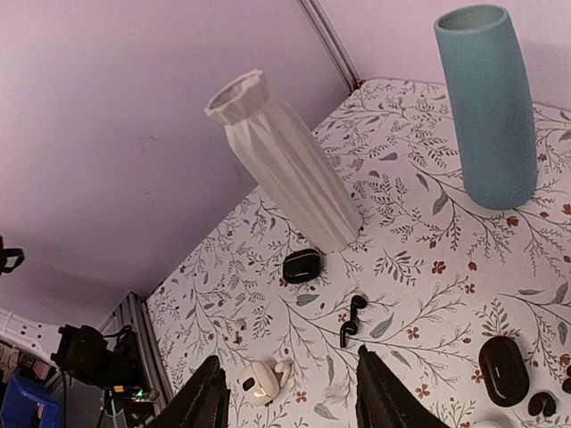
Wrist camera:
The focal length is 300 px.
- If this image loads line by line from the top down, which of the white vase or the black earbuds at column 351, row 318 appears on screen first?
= the white vase
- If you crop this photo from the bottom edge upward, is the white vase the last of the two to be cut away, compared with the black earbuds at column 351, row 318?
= yes
